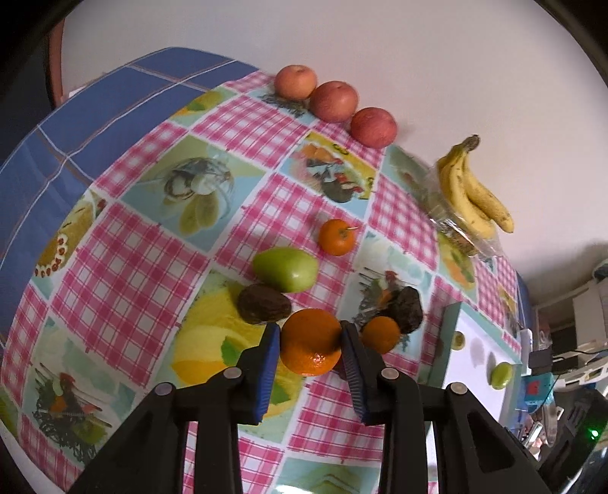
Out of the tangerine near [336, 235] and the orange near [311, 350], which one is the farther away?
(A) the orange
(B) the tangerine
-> (B)
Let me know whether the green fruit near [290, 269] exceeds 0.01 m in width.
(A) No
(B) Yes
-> (B)
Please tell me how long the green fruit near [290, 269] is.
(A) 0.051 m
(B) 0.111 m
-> (A)
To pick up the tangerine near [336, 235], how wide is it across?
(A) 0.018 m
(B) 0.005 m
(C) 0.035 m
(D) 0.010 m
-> (C)
